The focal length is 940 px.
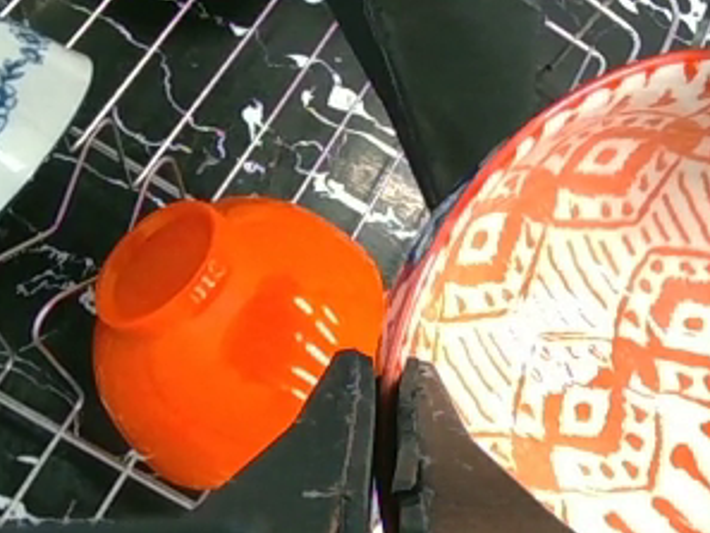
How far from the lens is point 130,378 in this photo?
12.27 inches

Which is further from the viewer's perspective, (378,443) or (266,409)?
(266,409)

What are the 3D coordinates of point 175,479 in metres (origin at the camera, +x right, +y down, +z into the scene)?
(-0.061, 0.073, 0.325)

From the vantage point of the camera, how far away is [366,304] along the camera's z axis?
1.079 ft

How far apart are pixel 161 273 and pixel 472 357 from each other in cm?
17.5

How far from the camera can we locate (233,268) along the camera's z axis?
1.012 ft

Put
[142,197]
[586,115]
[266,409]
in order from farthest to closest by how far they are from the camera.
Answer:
[142,197], [266,409], [586,115]

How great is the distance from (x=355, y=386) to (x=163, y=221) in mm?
214

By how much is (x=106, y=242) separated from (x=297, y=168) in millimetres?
96

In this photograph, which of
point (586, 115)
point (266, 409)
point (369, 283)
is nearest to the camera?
point (586, 115)

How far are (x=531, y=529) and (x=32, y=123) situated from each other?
25.3 centimetres

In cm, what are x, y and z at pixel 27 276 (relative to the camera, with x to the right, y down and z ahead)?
(-13.9, 0.4, 40.4)

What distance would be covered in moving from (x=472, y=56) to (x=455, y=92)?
0.01 metres

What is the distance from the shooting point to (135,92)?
1.446 feet

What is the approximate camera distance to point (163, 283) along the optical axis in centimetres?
30.9

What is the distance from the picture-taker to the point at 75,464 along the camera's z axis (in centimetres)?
38.7

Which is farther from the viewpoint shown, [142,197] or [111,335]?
[142,197]

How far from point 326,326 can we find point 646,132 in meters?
0.17

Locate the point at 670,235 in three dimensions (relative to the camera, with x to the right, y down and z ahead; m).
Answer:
(0.059, -0.006, 0.172)

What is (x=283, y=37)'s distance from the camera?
470 mm

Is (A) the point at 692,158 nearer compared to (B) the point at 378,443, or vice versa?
(B) the point at 378,443

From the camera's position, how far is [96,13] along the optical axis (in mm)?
446

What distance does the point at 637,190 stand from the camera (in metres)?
0.17
